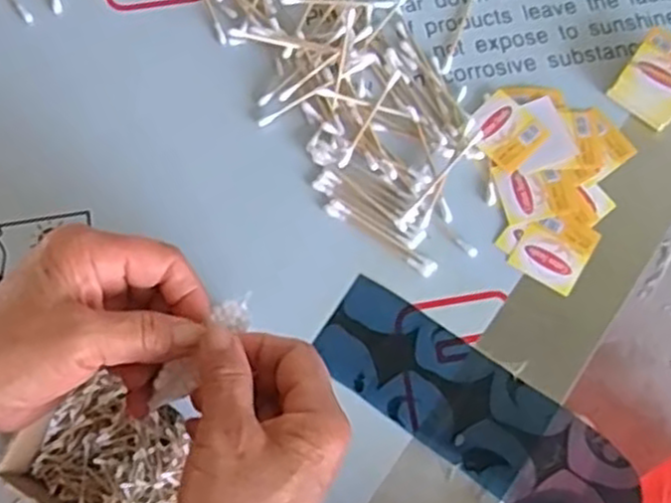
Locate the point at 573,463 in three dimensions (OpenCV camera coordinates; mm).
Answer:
(128, 114, 398)

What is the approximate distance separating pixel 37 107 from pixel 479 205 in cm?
28.0

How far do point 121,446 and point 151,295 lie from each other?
499 millimetres

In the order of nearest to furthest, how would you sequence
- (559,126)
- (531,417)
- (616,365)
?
(531,417), (559,126), (616,365)

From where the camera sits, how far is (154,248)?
0.33 meters

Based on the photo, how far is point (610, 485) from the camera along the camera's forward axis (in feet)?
1.30

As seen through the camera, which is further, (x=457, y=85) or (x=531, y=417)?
(x=457, y=85)

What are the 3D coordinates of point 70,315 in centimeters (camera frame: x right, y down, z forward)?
(-10.5, 2.5, 29.2)

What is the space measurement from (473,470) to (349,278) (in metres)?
0.13

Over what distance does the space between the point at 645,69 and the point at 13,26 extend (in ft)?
1.31

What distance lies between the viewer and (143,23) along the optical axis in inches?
18.90

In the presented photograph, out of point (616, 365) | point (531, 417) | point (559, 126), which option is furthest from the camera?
point (616, 365)

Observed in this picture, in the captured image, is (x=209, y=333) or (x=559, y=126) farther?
(x=559, y=126)

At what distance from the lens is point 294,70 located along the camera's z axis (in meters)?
0.46

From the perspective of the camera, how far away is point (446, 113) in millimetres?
456

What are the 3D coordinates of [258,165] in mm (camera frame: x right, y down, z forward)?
(-47, -53, 452)

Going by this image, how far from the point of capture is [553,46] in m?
0.47

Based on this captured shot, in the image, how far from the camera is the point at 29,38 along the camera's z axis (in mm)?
477

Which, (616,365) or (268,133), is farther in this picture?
(616,365)

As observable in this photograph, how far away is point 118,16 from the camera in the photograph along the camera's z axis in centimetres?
48.3

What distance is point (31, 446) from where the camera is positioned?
0.80 m

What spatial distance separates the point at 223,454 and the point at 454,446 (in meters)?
0.16

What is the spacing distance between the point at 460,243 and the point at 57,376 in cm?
23.9
